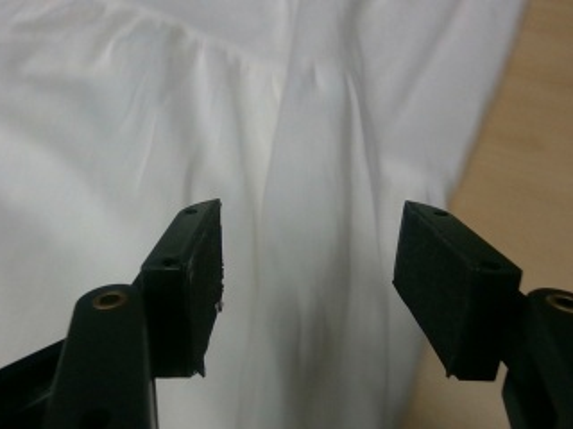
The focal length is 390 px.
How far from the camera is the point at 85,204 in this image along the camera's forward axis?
0.209 m

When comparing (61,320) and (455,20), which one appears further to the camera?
(455,20)

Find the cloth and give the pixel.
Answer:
(74, 134)

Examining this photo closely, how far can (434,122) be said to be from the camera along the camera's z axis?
0.760ft

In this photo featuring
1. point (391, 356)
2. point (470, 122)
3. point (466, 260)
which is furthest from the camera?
point (470, 122)

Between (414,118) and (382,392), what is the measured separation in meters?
0.158

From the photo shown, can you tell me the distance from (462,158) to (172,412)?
18.9cm

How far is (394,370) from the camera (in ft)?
0.490

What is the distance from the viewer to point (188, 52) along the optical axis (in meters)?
0.283

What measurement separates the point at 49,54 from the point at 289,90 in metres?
0.193

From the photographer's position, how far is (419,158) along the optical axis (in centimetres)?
21.6

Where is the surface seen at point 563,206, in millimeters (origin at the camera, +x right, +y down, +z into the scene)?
(135, -4, 194)

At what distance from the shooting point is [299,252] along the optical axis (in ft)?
0.597

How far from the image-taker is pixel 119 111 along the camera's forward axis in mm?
249

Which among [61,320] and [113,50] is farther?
[113,50]

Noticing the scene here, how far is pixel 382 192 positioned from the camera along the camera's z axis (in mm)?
204

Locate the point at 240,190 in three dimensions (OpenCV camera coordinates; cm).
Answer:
(-2.5, -1.3, 20.9)

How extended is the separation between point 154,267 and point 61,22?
1.114 ft
